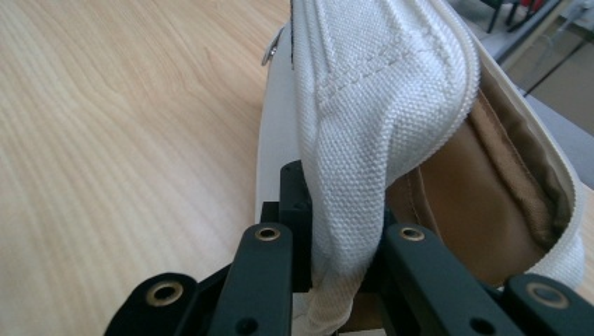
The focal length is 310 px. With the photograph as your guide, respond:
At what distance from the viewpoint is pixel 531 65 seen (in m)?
1.183

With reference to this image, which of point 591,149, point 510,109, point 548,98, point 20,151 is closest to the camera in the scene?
point 510,109

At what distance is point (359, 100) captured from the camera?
7.3 cm

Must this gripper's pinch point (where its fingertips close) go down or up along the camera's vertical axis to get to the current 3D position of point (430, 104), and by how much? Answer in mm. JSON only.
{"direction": "up", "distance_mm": 23}

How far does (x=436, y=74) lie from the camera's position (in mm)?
69

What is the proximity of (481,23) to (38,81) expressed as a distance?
10.620 ft

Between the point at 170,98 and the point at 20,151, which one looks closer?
the point at 20,151

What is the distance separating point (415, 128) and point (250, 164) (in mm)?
163

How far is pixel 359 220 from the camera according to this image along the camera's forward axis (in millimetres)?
73

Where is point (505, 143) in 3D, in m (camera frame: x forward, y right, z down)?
(0.133, 0.092, -0.011)

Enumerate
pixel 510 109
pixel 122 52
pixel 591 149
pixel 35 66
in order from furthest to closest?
pixel 591 149
pixel 122 52
pixel 35 66
pixel 510 109

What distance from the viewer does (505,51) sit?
1297 millimetres

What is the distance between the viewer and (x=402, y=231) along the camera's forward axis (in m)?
0.075

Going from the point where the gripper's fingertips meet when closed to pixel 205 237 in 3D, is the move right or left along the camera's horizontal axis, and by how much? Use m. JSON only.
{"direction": "left", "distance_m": 0.062}

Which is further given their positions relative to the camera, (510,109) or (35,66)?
(35,66)

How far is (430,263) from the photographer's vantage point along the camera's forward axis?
63 mm

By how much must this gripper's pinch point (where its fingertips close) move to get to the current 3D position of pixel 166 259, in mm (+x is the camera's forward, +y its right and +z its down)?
(53, -80, 41)

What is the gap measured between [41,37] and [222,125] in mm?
166

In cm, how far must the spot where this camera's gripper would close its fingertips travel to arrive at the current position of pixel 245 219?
9.3

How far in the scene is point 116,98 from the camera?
0.226m

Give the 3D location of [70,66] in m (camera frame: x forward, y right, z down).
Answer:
(0.234, -0.174, -0.079)

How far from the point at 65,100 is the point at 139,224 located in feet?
0.381

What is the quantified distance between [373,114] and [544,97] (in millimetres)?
1492

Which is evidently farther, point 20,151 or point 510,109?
point 20,151

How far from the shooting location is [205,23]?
32.3cm

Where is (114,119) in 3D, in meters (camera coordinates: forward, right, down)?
(0.214, -0.128, -0.035)

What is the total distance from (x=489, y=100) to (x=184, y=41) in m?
0.265
